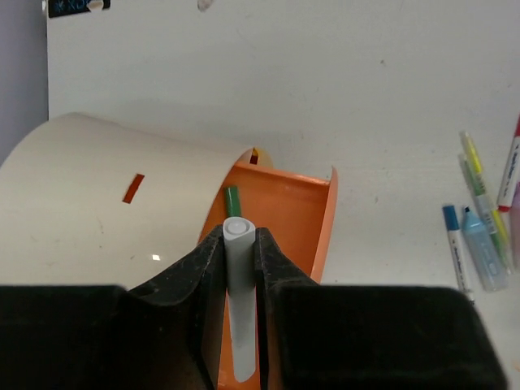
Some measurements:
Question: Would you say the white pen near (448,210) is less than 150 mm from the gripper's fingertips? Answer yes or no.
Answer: no

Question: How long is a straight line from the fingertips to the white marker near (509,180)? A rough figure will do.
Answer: 0.39 m

